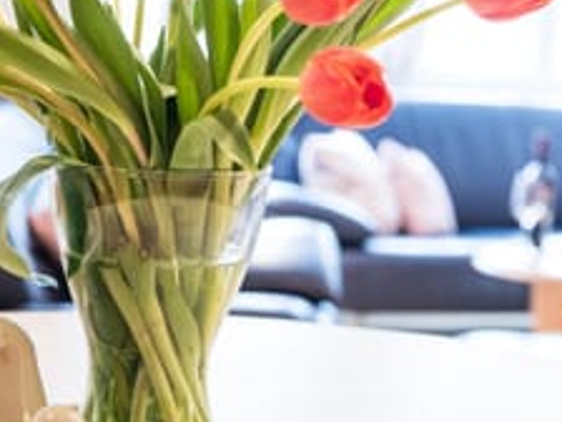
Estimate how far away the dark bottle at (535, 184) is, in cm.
415.2
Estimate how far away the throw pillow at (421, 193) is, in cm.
494.5
